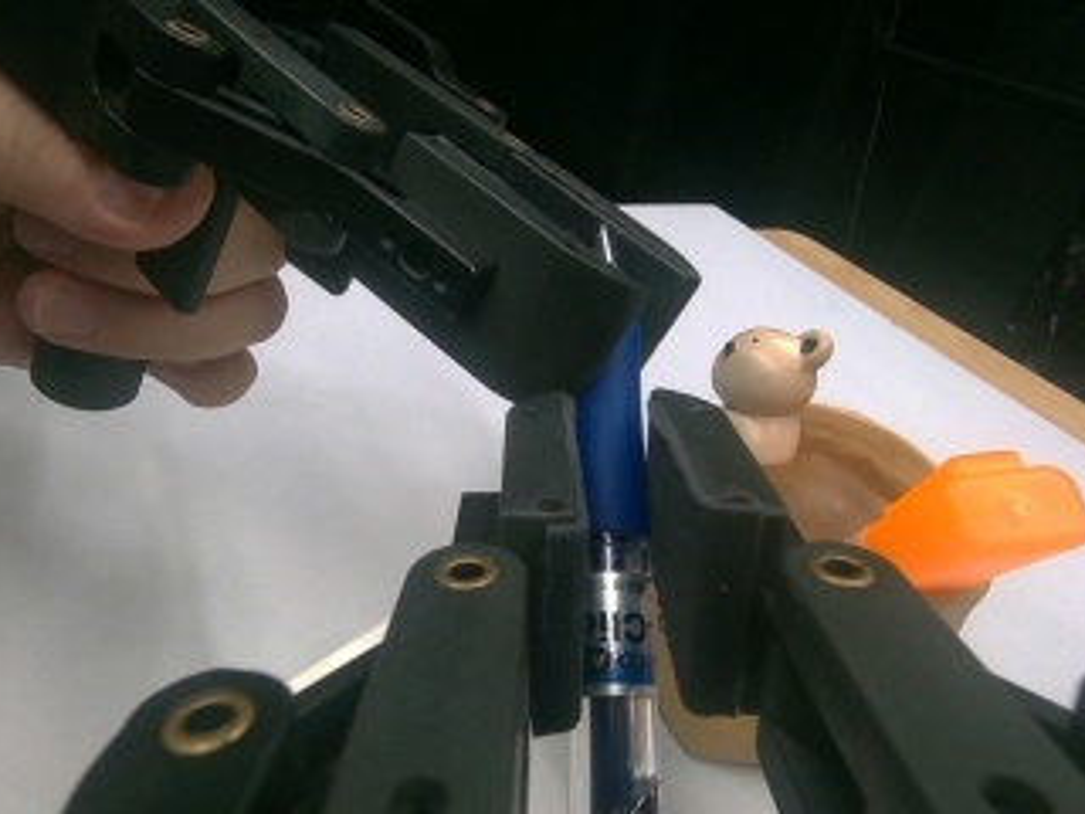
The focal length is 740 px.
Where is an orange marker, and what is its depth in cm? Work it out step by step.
Position in the image: (991, 517)
Opposite edges: (949, 460), (994, 573)
Apparent size = √((994 − 949)² + (573 − 460)²) = 122 px
Actual size ≈ 2.2 cm
Distance = focal length × actual size / apparent size = 740 × 2.2 / 122 = 13.3 cm
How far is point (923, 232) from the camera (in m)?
1.364
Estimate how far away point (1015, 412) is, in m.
0.404
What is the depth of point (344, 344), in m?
0.348
